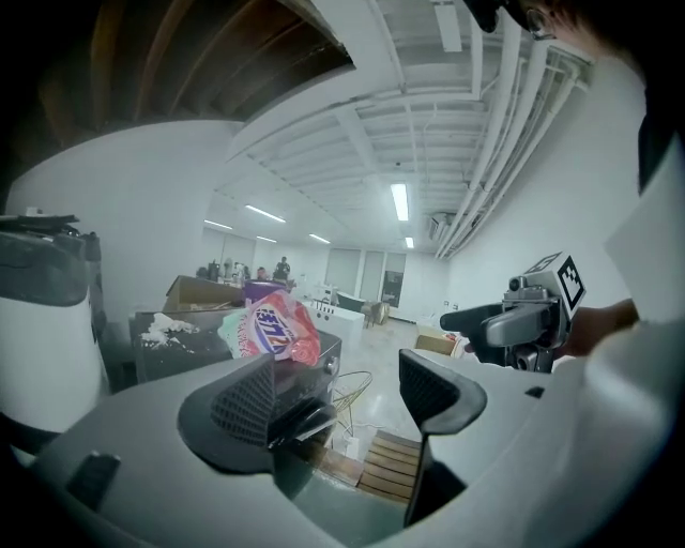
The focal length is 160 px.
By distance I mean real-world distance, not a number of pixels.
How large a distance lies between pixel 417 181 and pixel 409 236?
2361 mm

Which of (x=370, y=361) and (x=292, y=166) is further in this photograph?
(x=370, y=361)

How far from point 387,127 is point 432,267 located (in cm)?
427.1

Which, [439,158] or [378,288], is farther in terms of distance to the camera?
[378,288]

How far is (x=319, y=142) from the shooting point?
1.58m

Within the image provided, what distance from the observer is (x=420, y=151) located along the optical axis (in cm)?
141.4

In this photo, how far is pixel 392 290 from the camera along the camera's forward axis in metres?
4.81

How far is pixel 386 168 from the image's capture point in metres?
1.88

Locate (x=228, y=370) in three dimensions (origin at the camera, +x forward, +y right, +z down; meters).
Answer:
(0.069, -0.059, 0.051)

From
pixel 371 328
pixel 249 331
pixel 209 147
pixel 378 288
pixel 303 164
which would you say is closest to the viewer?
pixel 249 331

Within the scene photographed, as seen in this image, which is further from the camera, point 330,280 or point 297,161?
point 330,280

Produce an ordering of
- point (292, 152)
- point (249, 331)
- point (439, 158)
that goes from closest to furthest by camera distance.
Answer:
point (249, 331) < point (439, 158) < point (292, 152)

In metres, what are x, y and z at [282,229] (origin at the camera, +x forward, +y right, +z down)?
(4.814, -1.761, -1.438)

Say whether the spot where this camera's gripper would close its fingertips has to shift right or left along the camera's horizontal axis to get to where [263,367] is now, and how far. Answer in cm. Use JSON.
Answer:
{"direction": "left", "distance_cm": 5.5}

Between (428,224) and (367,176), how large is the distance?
2185 millimetres

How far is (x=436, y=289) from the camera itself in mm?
4431

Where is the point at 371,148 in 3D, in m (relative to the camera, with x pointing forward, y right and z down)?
(1.539, 0.383, -1.448)

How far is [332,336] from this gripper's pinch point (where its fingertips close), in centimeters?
53.9

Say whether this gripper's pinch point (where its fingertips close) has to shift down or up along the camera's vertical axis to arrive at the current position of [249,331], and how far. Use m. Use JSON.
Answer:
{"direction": "down", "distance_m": 0.080}

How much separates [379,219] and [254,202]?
3.10m

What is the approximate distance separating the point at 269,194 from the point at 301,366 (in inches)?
141.28

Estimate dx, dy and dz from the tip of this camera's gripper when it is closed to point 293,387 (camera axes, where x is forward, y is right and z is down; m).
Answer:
(0.219, -0.113, 0.213)

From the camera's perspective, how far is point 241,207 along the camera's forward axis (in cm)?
376.1

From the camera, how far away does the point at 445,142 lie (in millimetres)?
1178

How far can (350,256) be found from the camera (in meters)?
5.15

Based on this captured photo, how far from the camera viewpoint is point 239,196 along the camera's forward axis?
322.0 cm

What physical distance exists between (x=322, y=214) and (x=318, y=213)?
0.11 metres
